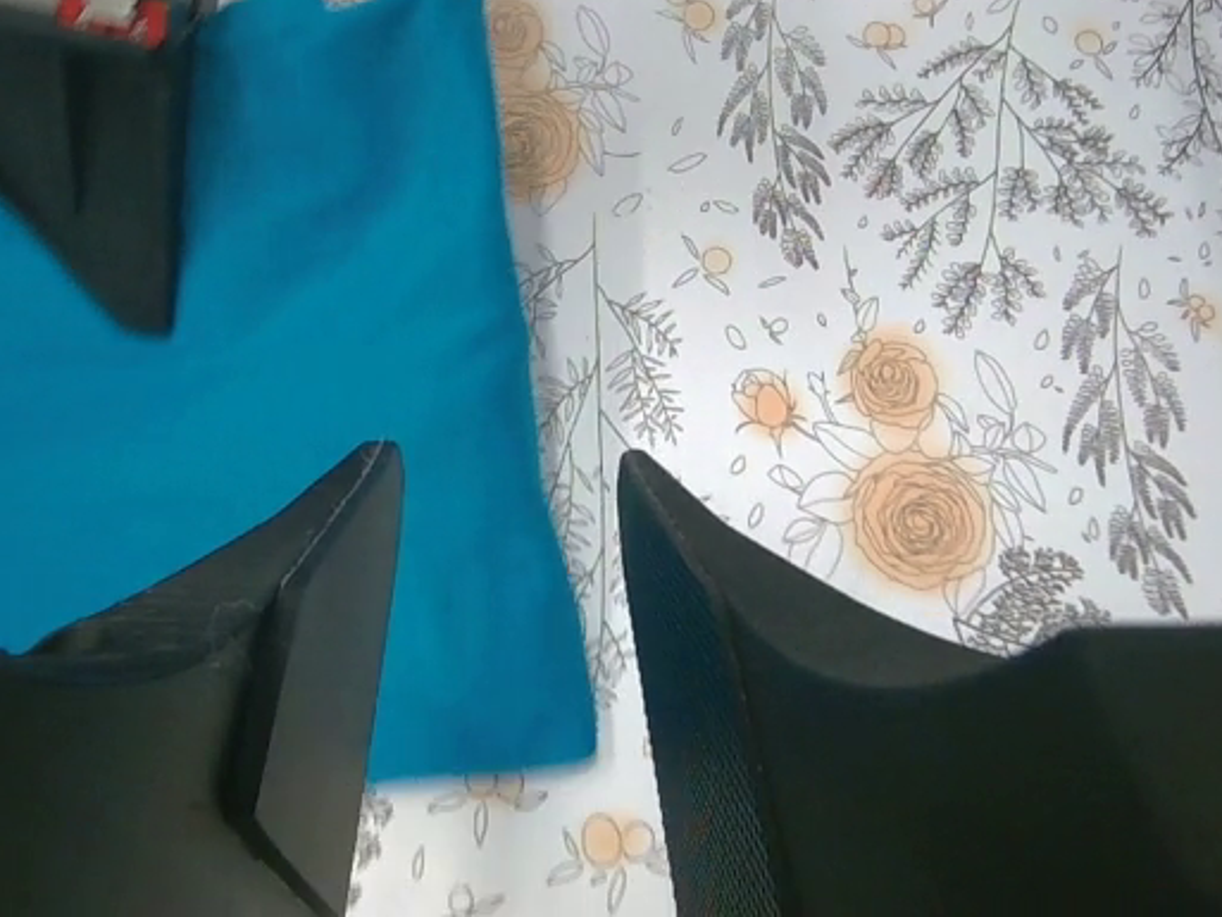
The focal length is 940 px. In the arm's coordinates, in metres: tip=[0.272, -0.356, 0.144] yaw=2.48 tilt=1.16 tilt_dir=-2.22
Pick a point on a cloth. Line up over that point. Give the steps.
Cloth: at (17, 463)
Spot straight below the gripper: (525, 539)
Offset right in the image ≈ -0.146 m
Offset up in the image ≈ 0.020 m
Image right, in the arm's axes = (cos(yaw), sin(yaw)) = (cos(2.48), sin(2.48)) = (-0.789, 0.614)
Image up, in the arm's axes = (-sin(yaw), cos(yaw)) = (-0.614, -0.789)
Move = offset right × image right + offset up × image up = -0.146 × (-0.789, 0.614) + 0.020 × (-0.614, -0.789) = (0.103, -0.105) m
Target = tip + move = (0.272, -0.356) + (0.103, -0.105) = (0.375, -0.461) m
Distance to move = √(0.103² + (-0.105)²) = 0.147 m
Lined up to begin with (within 0.02 m)? 0.147 ≥ 0.02, so no
